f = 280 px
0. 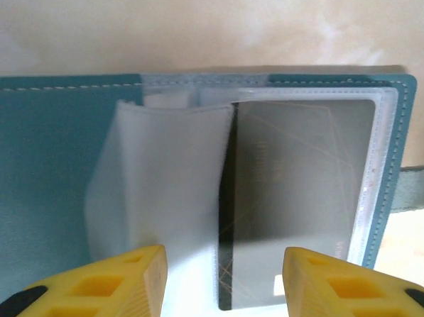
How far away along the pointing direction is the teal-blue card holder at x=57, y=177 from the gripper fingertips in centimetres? 1.1 centimeters
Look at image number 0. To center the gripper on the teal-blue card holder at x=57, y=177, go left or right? Left
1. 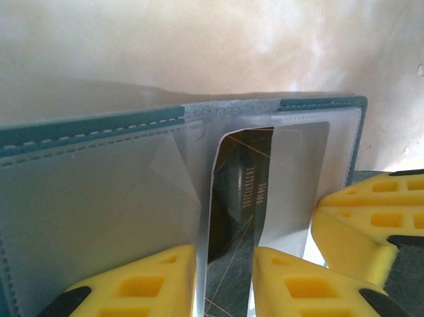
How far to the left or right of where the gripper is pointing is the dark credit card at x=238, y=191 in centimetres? 0.4 centimeters right
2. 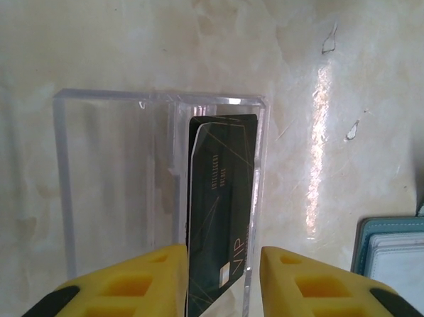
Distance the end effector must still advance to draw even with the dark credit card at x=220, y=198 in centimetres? 3.2 centimeters
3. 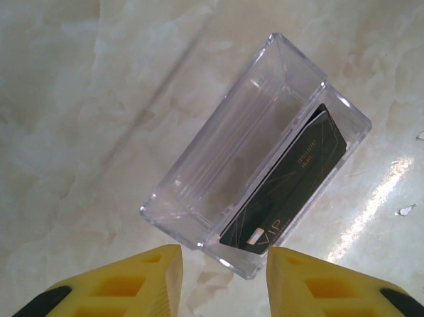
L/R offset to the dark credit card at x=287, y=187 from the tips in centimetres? 3.5 centimeters right
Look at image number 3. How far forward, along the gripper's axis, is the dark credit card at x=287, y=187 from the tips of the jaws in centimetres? 6.1 centimeters
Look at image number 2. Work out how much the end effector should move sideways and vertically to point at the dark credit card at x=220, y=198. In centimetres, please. 0.2 centimeters left; 0.3 centimeters up
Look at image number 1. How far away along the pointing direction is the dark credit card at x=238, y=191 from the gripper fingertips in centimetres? 0.8 centimeters
